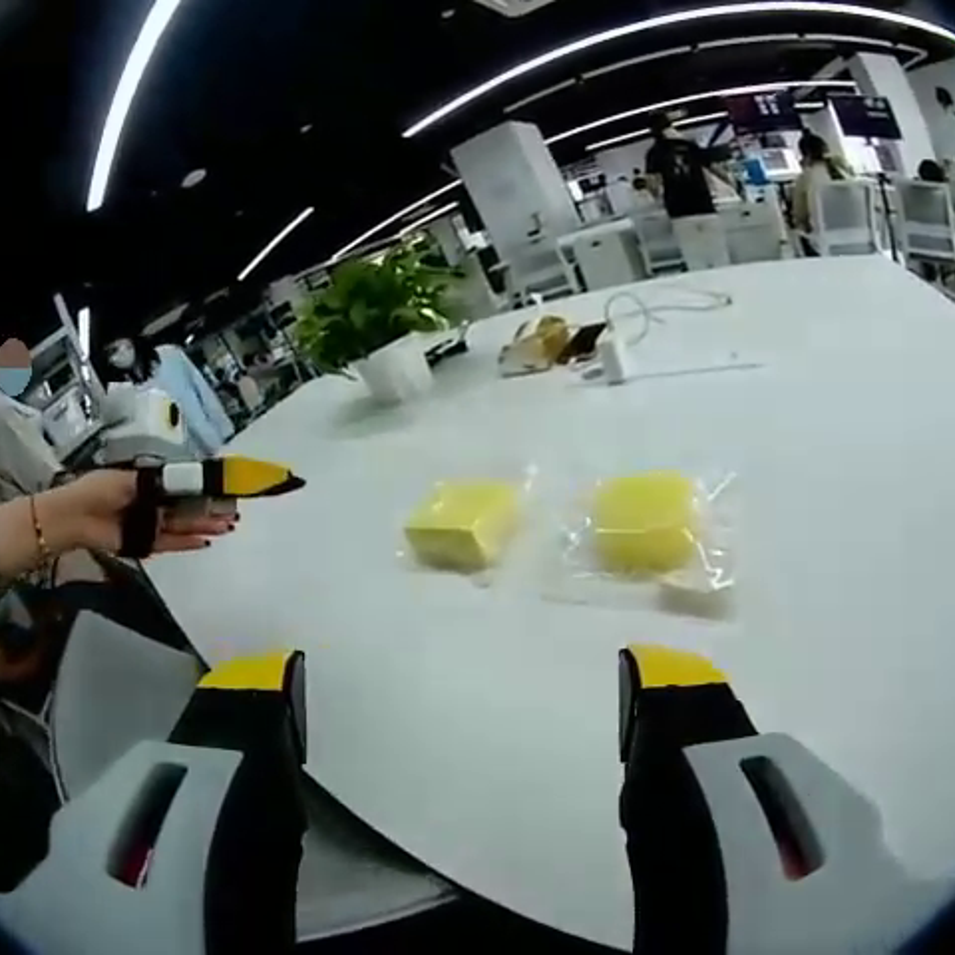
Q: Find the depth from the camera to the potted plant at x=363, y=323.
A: It's 28.9 inches away.
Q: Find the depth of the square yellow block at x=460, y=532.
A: It's 14.1 inches away.
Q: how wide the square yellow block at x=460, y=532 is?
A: I'd estimate 3.9 inches.
